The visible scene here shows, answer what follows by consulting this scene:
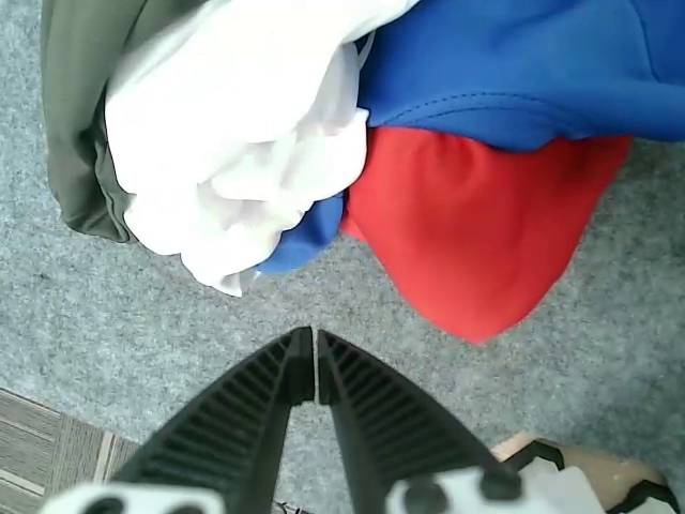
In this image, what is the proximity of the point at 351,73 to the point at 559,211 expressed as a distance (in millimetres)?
88

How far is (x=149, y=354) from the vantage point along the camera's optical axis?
0.893 feet

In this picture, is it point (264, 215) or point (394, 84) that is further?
point (264, 215)

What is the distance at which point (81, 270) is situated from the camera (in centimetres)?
26.9

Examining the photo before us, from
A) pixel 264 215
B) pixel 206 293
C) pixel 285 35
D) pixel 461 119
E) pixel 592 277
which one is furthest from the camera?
pixel 206 293

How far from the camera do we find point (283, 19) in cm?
12.2

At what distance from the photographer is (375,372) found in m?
0.108

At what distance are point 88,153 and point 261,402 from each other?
0.124m

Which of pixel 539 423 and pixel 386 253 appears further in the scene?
pixel 539 423

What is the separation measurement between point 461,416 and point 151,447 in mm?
189

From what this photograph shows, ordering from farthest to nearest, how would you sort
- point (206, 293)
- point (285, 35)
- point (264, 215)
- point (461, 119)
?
point (206, 293) → point (264, 215) → point (461, 119) → point (285, 35)

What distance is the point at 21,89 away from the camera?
0.840 feet

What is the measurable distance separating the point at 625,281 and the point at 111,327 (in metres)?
0.266

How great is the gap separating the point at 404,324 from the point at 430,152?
0.334ft

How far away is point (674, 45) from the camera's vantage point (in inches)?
6.74

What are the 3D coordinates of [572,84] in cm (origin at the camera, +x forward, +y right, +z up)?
(14.4, 6.9, 5.2)

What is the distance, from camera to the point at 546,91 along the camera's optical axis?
0.145 metres

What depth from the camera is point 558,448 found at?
0.243 metres

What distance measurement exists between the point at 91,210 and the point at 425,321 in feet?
0.525

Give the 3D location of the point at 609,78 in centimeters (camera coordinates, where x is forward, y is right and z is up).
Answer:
(14.9, 8.3, 5.5)

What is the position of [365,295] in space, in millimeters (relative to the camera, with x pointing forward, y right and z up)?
(244, 13, -19)

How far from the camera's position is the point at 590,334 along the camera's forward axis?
0.228 meters

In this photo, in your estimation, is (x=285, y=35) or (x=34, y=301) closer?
(x=285, y=35)
